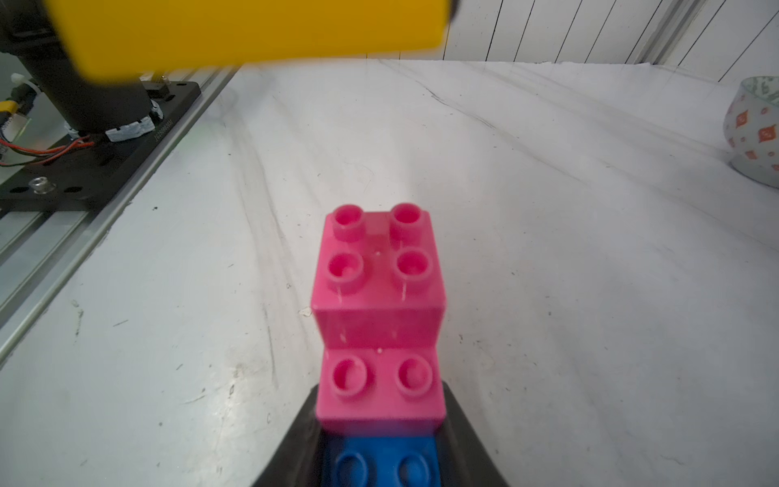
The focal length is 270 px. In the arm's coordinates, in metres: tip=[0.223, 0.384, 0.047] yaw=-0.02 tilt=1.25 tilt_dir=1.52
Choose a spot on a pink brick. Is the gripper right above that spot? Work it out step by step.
Pink brick: at (379, 396)
Where the gripper would land: (379, 399)
Offset right in the picture ≈ -0.003 m
Offset up in the picture ≈ -0.008 m
Picture right, in the arm's axes = (cos(yaw), sin(yaw)) = (cos(-0.02), sin(-0.02)) = (1.000, -0.020)
Picture up, in the arm's axes = (-sin(yaw), cos(yaw)) = (0.020, 1.000)
Move = offset right × picture right + offset up × picture up = -0.003 × (1.000, -0.020) + (-0.008) × (0.020, 1.000) = (-0.003, -0.008) m
New position = tip + move = (0.223, 0.384) + (-0.003, -0.008) = (0.220, 0.376) m
Distance to move = √((-0.003)² + (-0.008)²) = 0.009 m
Lined up (within 0.02 m)? 0.009 < 0.02, so yes
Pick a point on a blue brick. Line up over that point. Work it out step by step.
Blue brick: at (363, 462)
Where the gripper would land: (379, 399)
Offset right in the picture ≈ -0.006 m
Offset up in the picture ≈ -0.019 m
Picture right, in the arm's axes = (cos(yaw), sin(yaw)) = (cos(-0.02), sin(-0.02)) = (1.000, -0.020)
Picture up, in the arm's axes = (-sin(yaw), cos(yaw)) = (0.020, 1.000)
Move = offset right × picture right + offset up × picture up = -0.006 × (1.000, -0.020) + (-0.019) × (0.020, 1.000) = (-0.006, -0.019) m
New position = tip + move = (0.223, 0.384) + (-0.006, -0.019) = (0.217, 0.365) m
Distance to move = √((-0.006)² + (-0.019)²) = 0.01992 m
Already lined up (within 0.02 m)? 0.01992 < 0.02, so yes
